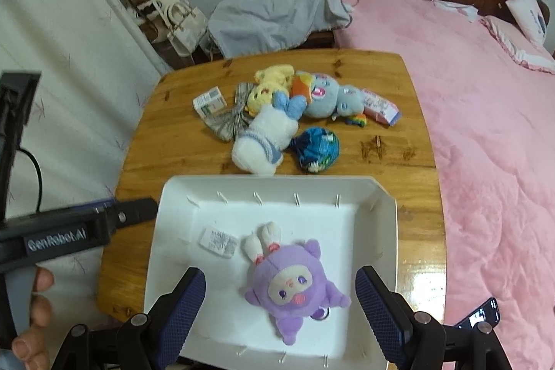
Seen from the camera, in which direction would pushing the white plush seen at (263, 143) sideways first bring it nearer to the pink packet seen at (381, 106): left or right? -> Right
On a mirror-reversed display of this view, which side of the plaid bow would the blue plush seen at (326, 96) show up on, right or left? -> Left
After rotating the image a quarter turn to the left, would the pink packet seen at (381, 106) sit below or above the plaid bow? -> Above
